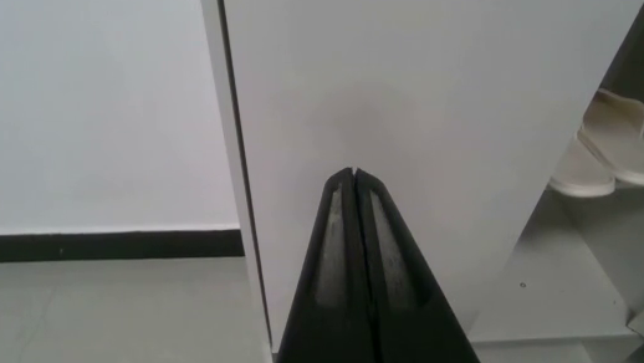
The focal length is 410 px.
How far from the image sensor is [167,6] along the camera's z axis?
443 millimetres

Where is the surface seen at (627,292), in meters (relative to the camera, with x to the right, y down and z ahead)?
(0.375, 0.137, 0.492)

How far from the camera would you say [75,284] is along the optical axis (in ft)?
2.122

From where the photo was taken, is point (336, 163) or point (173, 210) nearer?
point (336, 163)

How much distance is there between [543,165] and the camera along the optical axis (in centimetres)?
28.5

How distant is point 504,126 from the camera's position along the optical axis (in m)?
0.260

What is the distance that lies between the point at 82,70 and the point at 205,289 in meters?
0.357

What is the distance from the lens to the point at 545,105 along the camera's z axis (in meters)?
0.252

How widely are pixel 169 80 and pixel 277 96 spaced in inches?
12.45

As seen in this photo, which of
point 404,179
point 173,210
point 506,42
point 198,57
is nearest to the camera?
point 506,42

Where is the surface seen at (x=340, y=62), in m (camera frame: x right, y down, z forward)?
(0.009, -0.064, 0.223)

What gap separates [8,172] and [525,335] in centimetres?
71.8

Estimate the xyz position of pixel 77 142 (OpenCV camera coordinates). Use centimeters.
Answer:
(-32.9, -5.3, 54.5)

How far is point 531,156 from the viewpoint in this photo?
27.8 centimetres

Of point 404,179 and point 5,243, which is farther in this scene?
point 5,243

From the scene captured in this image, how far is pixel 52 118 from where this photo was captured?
0.521 m

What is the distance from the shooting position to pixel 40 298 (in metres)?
0.628

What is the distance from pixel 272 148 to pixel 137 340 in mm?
479

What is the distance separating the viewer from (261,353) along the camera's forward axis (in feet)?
1.875

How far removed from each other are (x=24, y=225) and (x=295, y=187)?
579 mm

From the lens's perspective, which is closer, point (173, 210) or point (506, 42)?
point (506, 42)

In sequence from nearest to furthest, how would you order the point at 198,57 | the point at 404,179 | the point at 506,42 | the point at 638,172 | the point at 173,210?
the point at 506,42 < the point at 404,179 < the point at 638,172 < the point at 198,57 < the point at 173,210

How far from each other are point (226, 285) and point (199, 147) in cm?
23.4
